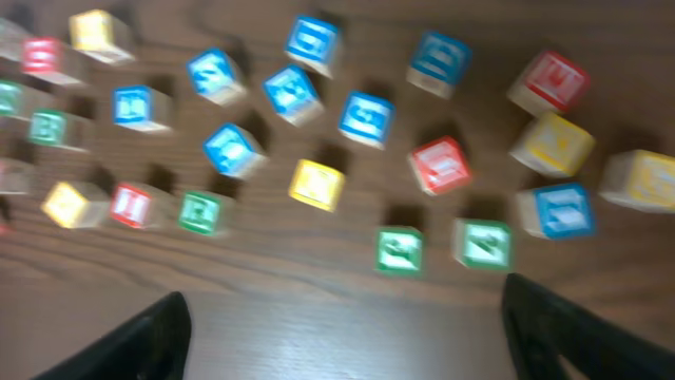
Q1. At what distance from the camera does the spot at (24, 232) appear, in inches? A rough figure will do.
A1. roughly 13 inches

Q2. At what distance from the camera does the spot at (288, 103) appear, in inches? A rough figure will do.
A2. roughly 10 inches

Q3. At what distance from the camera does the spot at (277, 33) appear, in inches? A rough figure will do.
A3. roughly 12 inches

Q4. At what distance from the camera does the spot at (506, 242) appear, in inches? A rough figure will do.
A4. roughly 9 inches

